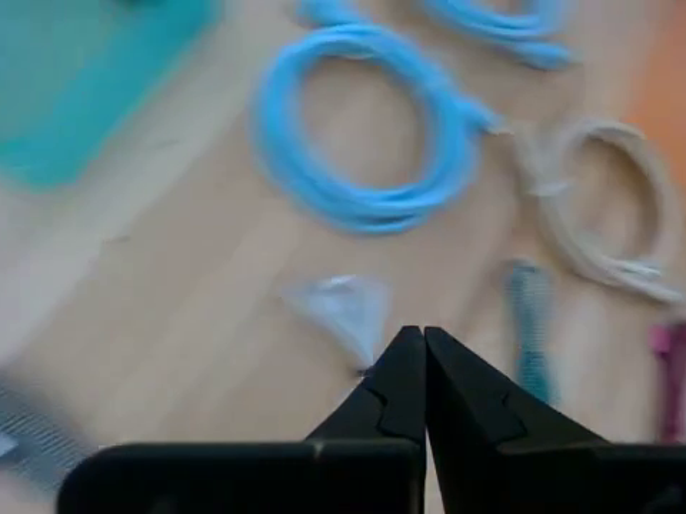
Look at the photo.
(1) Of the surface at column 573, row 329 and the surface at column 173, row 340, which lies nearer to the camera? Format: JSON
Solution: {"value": "surface at column 173, row 340"}
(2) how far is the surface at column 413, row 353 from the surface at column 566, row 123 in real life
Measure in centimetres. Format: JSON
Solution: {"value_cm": 31.2}
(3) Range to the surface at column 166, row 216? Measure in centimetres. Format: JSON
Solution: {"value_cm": 25.8}
